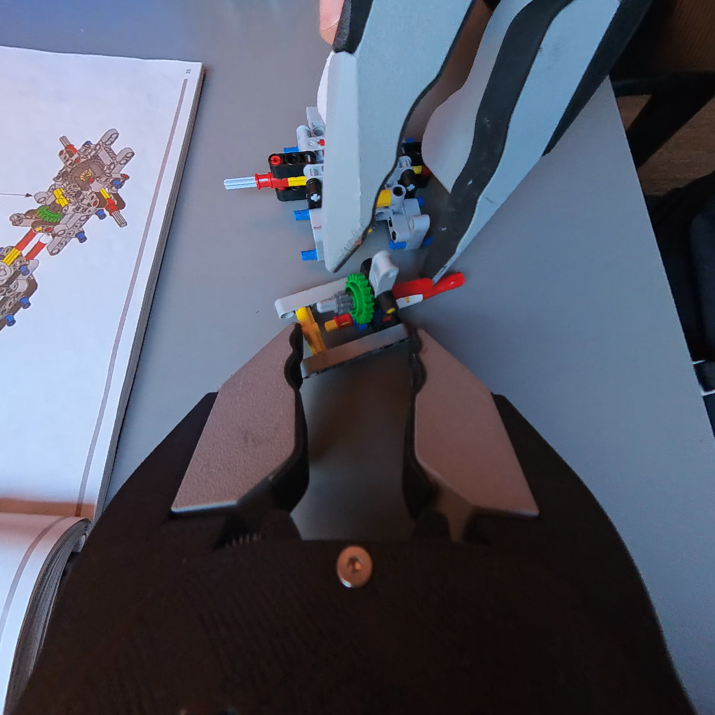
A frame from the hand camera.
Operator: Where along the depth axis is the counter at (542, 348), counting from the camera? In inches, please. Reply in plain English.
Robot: The counter at (542, 348) sits 6.1 inches from the camera.
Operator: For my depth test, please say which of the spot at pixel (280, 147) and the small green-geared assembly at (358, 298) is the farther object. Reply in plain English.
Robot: Comparing how far the spot at pixel (280, 147) and the small green-geared assembly at (358, 298) are from the camera, the farther is the spot at pixel (280, 147).
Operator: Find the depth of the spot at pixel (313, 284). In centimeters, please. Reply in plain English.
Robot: From where the picture was taken, the spot at pixel (313, 284) is about 16.0 centimeters away.
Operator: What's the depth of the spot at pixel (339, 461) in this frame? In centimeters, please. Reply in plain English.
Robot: The spot at pixel (339, 461) appears at a camera distance of 13.9 centimeters.
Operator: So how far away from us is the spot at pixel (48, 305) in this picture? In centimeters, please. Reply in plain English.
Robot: From the lens, the spot at pixel (48, 305) is about 14.7 centimeters away.
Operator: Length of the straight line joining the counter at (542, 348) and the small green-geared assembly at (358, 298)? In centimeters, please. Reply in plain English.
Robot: In the real scene, the counter at (542, 348) and the small green-geared assembly at (358, 298) are separated by 10.2 centimeters, point to point.
